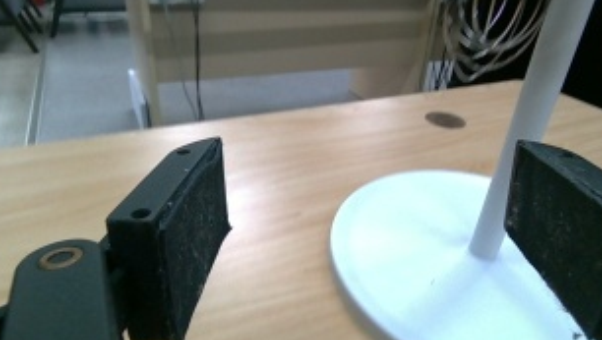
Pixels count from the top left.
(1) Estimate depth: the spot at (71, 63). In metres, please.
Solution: Approx. 2.609 m.
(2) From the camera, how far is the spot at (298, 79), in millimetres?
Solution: Approx. 2605 mm.
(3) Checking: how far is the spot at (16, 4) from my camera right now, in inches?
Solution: Approx. 108.3 in.
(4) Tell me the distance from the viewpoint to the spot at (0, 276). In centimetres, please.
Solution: Approx. 26.5 cm.
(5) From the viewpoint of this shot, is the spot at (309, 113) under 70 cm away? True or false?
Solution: True.
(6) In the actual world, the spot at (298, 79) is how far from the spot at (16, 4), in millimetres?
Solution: Approx. 1843 mm.
